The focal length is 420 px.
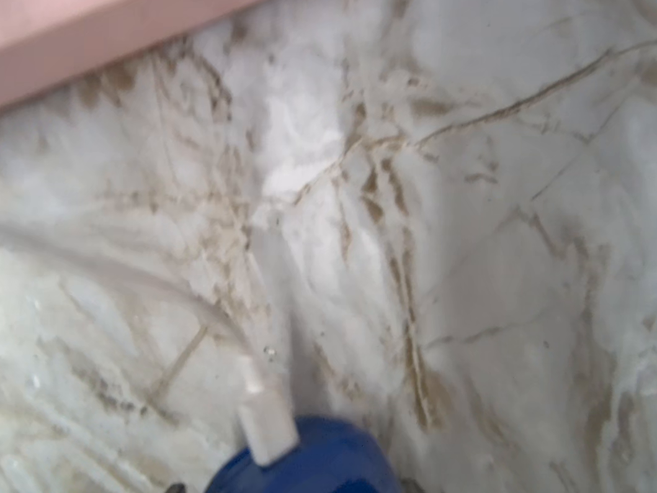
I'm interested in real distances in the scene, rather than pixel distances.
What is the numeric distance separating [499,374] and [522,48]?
3.67 inches

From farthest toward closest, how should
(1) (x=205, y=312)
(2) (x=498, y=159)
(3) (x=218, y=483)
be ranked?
(2) (x=498, y=159) > (1) (x=205, y=312) > (3) (x=218, y=483)

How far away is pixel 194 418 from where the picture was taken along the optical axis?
0.112 meters

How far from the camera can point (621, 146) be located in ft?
0.471

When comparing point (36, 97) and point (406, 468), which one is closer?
point (36, 97)

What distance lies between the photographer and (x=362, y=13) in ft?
0.399

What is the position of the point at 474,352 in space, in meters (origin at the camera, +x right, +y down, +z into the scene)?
(0.045, 0.031, 0.133)

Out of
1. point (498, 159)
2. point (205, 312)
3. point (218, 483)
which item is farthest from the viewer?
point (498, 159)

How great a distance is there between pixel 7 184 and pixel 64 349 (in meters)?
0.042

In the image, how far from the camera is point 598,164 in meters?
0.142

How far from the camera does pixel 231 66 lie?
0.113 m

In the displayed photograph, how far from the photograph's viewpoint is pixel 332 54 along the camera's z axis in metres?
0.120

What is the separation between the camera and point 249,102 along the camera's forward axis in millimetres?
114

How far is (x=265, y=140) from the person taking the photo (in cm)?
11.6

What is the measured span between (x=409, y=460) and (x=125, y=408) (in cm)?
8.5

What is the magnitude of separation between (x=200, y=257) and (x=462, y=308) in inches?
3.15

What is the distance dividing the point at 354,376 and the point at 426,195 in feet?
0.179

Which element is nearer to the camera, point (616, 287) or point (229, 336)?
point (229, 336)

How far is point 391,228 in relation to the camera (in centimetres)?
12.5

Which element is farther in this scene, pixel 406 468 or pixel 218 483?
pixel 406 468

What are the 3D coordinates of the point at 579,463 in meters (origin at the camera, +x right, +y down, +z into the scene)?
(0.083, 0.067, 0.143)

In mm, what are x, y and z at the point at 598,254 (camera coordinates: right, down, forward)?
(86, 3, 143)
